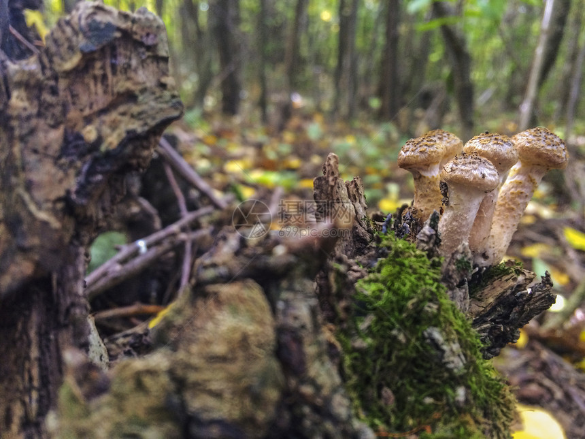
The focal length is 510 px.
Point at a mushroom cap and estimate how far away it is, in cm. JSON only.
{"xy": [429, 150], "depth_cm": 22.5}
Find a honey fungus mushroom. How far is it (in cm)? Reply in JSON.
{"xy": [521, 186], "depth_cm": 24.8}
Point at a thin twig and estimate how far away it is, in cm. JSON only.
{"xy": [145, 244], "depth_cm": 32.8}
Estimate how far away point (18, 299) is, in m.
0.18
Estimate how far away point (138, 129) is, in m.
0.18
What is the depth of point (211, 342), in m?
0.15
